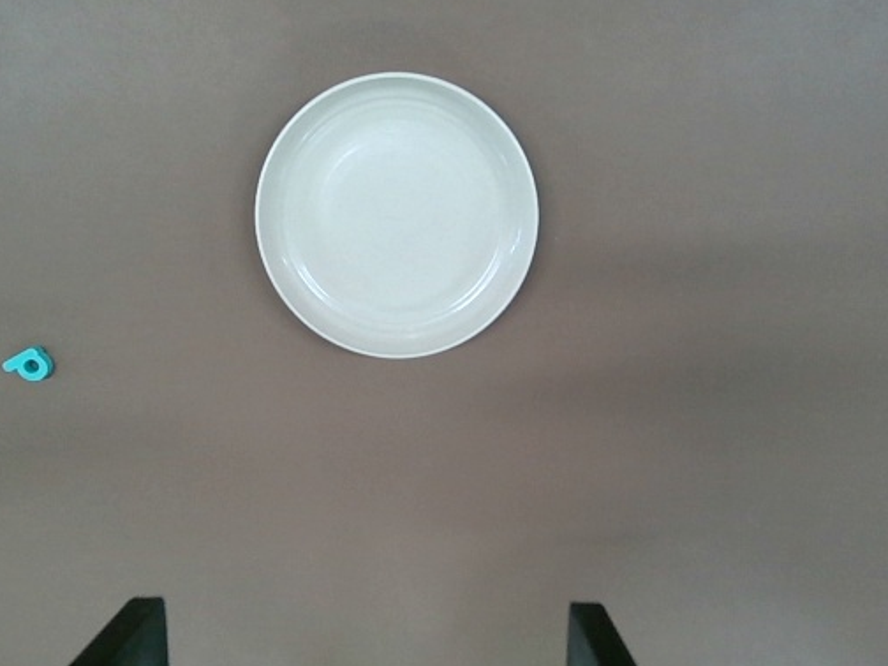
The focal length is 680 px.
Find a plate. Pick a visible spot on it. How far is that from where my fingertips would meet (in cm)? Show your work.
Where the fingertips would meet: pixel (373, 617), depth ~ 16.4 cm
Plate: pixel (397, 208), depth ~ 49.5 cm
Ahead = object depth - fingertip depth = 49.5 - 16.4 = 33.1 cm
Right of the fingertips ~ -0.4 cm
Down from the fingertips ~ -17.6 cm
Distance = sqrt(ahead**2 + right**2 + down**2) = sqrt(33.1**2 + (-0.4)**2 + (-17.6)**2) = 37.5 cm
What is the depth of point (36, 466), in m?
0.56
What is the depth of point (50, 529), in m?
0.58
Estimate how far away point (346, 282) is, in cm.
51.0
